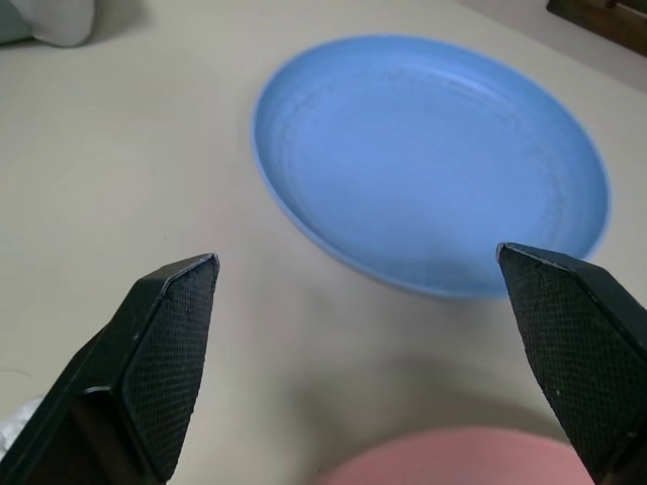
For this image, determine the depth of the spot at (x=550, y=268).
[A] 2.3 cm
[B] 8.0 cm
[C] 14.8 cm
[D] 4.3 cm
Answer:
B
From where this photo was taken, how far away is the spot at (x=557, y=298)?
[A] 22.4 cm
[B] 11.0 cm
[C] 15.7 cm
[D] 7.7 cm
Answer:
D
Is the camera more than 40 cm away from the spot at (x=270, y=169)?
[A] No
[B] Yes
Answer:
A
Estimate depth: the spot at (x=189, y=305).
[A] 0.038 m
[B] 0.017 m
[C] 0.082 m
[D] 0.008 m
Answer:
C
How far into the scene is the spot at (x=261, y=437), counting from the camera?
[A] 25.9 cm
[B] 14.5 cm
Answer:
B
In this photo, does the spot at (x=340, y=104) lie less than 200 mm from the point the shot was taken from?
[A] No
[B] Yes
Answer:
A
